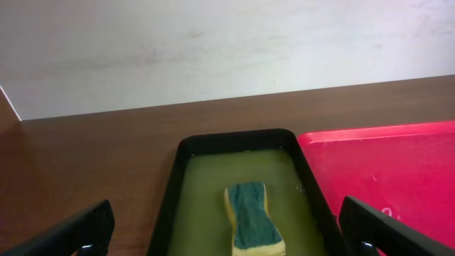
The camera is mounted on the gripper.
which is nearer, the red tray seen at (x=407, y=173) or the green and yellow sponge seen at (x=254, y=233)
It's the green and yellow sponge.
